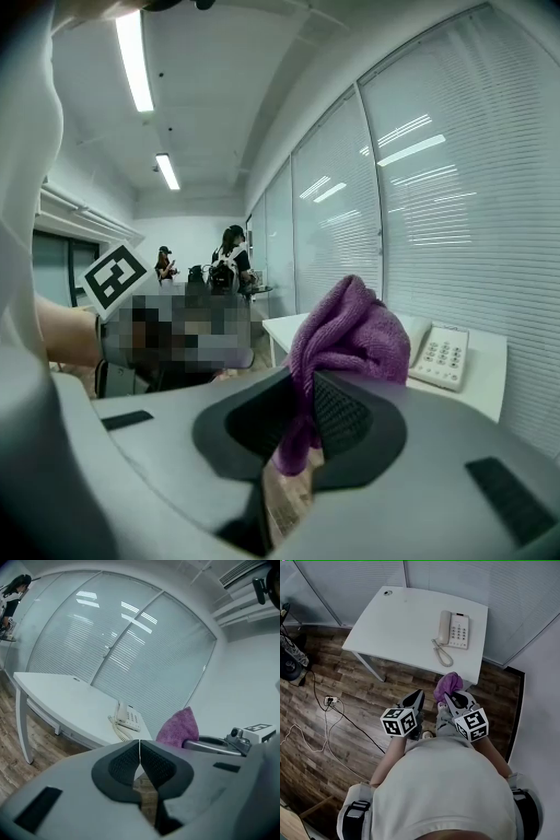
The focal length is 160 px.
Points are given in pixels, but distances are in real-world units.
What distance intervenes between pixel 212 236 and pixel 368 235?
4.15m

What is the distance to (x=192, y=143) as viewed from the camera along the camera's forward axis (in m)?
2.51

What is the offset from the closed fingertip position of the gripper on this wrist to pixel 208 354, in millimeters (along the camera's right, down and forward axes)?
(-70, 10, 28)

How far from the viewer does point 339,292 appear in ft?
0.33

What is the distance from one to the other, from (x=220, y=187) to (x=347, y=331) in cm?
506.7

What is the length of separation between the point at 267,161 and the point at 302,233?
1844 mm

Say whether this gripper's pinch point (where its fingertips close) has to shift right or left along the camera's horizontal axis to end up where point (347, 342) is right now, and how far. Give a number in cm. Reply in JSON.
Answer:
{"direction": "right", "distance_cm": 3.6}

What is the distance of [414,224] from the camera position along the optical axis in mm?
611

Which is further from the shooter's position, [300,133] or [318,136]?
[300,133]

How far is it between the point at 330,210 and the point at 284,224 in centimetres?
96.1

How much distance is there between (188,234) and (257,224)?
2.01 metres

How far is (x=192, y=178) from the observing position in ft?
11.90

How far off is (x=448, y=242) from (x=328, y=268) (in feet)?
2.85

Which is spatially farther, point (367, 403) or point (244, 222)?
point (244, 222)

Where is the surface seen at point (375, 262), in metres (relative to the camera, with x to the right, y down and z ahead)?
(0.548, -0.100, 0.848)

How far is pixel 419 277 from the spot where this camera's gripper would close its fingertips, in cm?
82.3

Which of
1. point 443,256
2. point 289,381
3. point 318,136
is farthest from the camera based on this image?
point 318,136

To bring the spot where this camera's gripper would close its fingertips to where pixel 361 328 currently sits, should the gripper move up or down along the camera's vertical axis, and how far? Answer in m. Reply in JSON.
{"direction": "up", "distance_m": 0.022}

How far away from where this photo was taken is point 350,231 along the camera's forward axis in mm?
1016

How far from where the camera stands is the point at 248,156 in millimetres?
3137

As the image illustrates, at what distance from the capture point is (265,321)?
779 mm

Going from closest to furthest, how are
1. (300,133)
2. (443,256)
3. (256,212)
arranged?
1. (443,256)
2. (300,133)
3. (256,212)

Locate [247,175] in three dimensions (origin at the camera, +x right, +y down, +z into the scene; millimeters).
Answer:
(-883, -2682, 3849)

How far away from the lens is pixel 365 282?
92.9 centimetres

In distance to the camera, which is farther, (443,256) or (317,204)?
(317,204)

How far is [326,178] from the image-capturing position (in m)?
1.20

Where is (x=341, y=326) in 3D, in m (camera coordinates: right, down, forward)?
(0.038, 0.029, 0.095)
